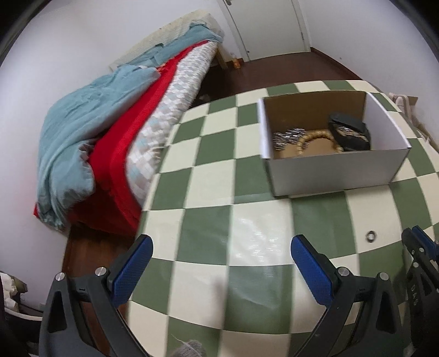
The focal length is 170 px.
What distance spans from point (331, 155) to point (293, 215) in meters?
0.08

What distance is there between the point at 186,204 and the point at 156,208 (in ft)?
0.20

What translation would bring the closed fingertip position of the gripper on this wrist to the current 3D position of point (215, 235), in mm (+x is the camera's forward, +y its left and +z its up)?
(73, 7, -26)

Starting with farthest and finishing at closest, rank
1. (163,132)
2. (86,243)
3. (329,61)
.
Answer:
(329,61) > (86,243) > (163,132)

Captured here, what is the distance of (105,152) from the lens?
0.38 m

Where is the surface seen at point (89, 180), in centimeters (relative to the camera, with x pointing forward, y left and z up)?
(34.5, 34.5, 1.5)

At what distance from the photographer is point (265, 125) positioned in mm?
174

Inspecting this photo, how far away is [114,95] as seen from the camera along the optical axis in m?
0.54

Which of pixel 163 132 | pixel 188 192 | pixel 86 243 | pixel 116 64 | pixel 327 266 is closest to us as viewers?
pixel 327 266

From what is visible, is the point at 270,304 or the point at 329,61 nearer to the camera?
the point at 270,304

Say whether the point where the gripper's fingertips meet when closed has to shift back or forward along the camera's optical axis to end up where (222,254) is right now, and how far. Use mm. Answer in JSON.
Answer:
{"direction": "forward", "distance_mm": 56}

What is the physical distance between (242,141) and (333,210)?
0.595 feet

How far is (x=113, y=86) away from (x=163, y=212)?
76.3cm

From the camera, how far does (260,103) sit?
0.20 metres

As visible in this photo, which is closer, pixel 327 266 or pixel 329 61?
pixel 327 266

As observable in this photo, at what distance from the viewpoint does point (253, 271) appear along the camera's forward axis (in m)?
0.16

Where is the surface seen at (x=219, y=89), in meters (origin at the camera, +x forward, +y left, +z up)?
(1.433, 0.010, 0.937)

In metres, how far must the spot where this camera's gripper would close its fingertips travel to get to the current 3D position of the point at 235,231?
0.07

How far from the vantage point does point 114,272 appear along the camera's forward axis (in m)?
0.06

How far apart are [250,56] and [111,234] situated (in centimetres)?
236.6

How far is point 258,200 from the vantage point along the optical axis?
208mm

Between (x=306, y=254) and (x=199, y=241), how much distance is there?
14.8 cm

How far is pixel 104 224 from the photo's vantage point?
0.56 m

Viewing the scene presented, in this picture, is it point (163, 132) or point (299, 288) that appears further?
point (163, 132)

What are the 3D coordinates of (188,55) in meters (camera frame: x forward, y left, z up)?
(1.002, 0.257, 1.024)

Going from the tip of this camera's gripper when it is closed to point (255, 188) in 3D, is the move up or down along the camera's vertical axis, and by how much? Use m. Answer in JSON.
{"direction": "up", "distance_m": 0.033}

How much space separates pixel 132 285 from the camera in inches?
2.82
